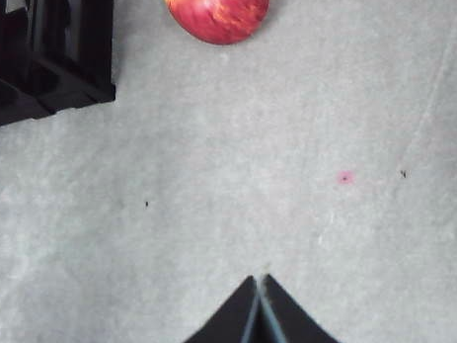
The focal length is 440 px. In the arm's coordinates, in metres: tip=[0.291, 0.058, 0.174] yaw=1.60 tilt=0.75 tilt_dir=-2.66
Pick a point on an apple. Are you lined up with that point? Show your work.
Apple: at (219, 1)
Where the gripper would land, going straight down: (357, 312)
Gap right in the picture ≈ -0.069 m
Gap up in the picture ≈ 0.197 m
Picture right, in the arm's axes = (cos(yaw), sin(yaw)) = (cos(1.60), sin(1.60)) = (-0.029, 1.000)
Picture up, in the arm's axes = (-sin(yaw), cos(yaw)) = (-1.000, -0.029)
Move = gap right × picture right + gap up × picture up = -0.069 × (-0.029, 1.000) + 0.197 × (-1.000, -0.029) = (-0.195, -0.075) m
New position = tip + move = (0.291, 0.058) + (-0.195, -0.075) = (0.096, -0.017) m
Distance to move = √((-0.195)² + (-0.075)²) = 0.209 m
Lined up (within 0.02 m)? 0.209 ≥ 0.02, so no
